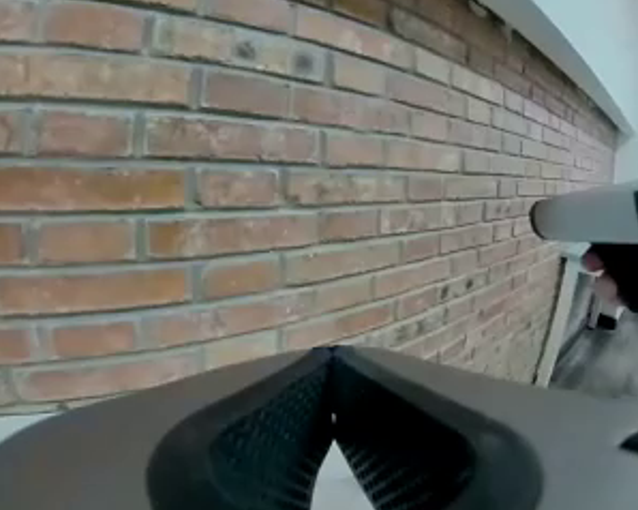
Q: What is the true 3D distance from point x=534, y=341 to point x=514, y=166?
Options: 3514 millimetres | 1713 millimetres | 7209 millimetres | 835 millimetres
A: 835 millimetres
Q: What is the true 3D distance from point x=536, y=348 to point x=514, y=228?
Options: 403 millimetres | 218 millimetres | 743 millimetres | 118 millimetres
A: 743 millimetres
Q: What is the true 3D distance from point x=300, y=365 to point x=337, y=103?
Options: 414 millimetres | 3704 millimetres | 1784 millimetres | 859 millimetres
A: 414 millimetres
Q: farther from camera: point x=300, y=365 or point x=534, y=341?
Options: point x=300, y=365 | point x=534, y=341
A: point x=534, y=341
